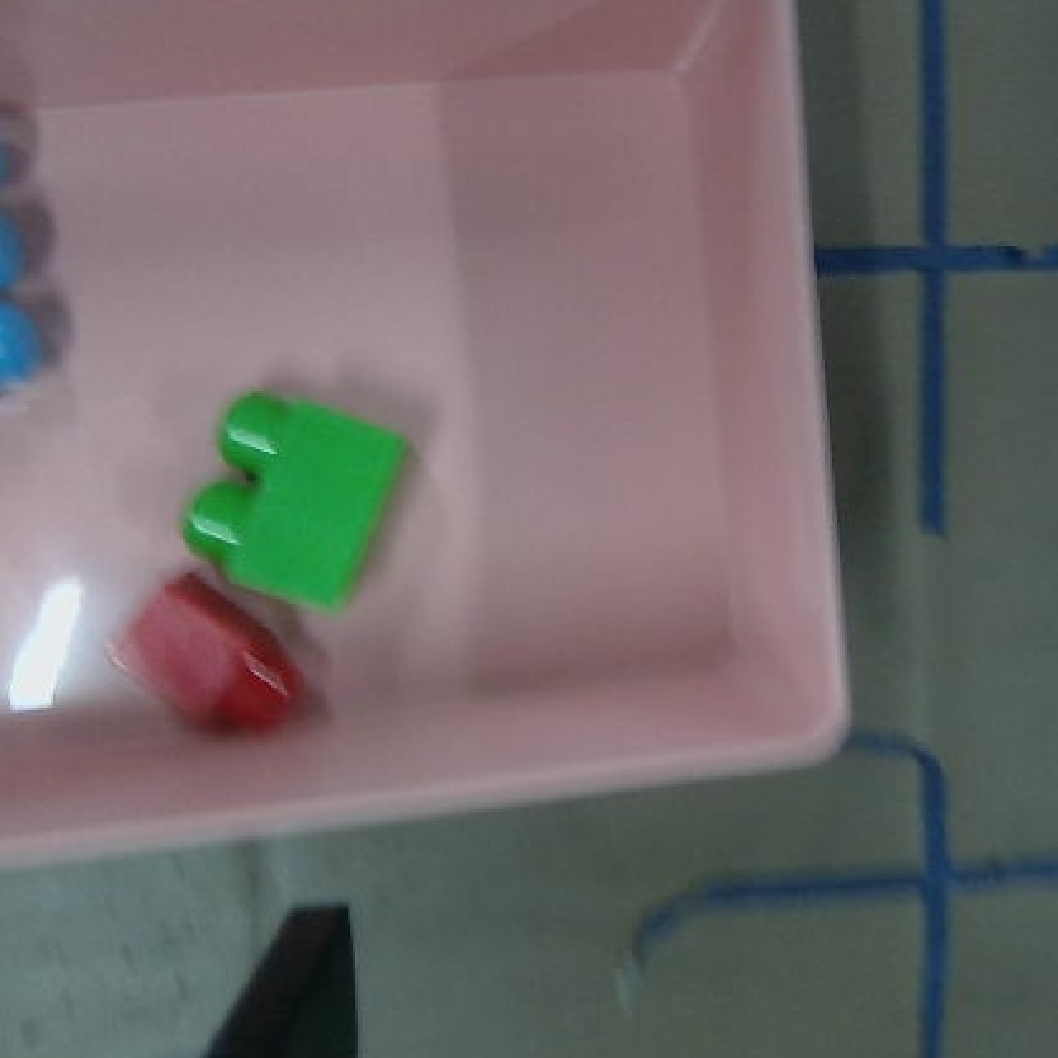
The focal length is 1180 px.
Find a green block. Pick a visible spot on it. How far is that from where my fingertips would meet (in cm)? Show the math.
Where the fingertips would meet: at (703, 927), depth ≈ 16.0 cm
Green block: at (287, 534), depth ≈ 38.1 cm
Ahead = object depth − fingertip depth = 38.1 − 16.0 = 22.1 cm
Right of the fingertips ≈ -11.8 cm
Down from the fingertips ≈ -4.7 cm
Total distance = √(ahead² + right² + down²) = √(22.1² + (-11.8)² + (-4.7)²) = 25.5 cm
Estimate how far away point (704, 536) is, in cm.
43.2
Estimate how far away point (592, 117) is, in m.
0.422
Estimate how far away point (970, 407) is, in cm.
44.4
